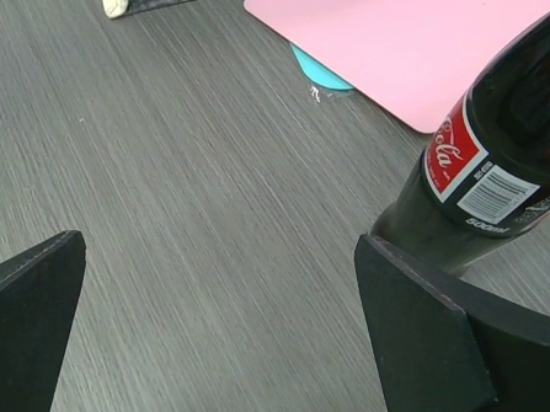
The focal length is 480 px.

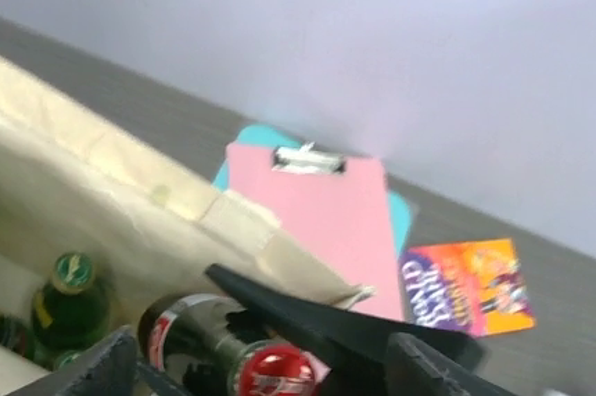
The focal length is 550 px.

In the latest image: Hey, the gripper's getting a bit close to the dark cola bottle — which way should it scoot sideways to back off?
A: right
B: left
A
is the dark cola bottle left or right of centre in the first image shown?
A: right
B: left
A
